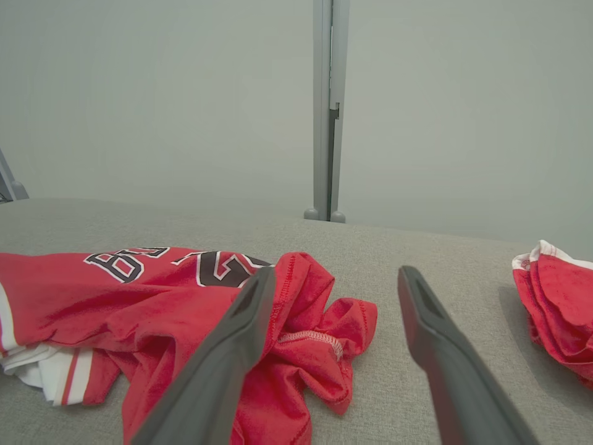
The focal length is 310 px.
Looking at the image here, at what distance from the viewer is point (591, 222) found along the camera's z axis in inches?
25.14

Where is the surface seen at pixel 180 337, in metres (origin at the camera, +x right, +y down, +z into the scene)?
(-0.065, 0.064, 0.172)

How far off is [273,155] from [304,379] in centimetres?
66.7

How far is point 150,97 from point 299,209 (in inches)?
18.08

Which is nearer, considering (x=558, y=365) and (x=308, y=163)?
(x=558, y=365)

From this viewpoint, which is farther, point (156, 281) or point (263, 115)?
point (263, 115)

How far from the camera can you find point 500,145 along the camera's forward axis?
0.634 m

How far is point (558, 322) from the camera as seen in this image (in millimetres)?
216

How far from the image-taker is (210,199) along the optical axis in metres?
0.911

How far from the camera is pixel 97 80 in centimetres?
83.7

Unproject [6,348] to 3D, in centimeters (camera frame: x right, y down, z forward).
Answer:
(-20.6, 9.0, 22.4)

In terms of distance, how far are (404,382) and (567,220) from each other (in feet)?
2.365

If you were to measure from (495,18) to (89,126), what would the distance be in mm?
1003

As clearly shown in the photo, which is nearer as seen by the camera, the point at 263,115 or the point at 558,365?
the point at 558,365

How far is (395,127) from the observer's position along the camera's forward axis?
685mm

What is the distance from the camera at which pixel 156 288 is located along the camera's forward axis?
0.779ft

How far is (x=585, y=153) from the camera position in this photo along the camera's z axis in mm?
587

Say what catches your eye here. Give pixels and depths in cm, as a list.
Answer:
- garment [121, 297]: 23.9 cm
